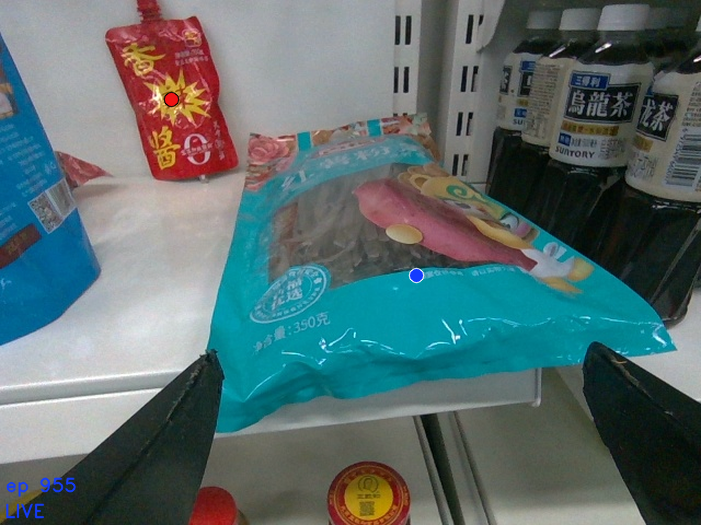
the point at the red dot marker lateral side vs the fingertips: left
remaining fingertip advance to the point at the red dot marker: 39.4 centimeters
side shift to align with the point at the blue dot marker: right: 1.8 centimeters
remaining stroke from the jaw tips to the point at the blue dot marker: 10.8 centimeters
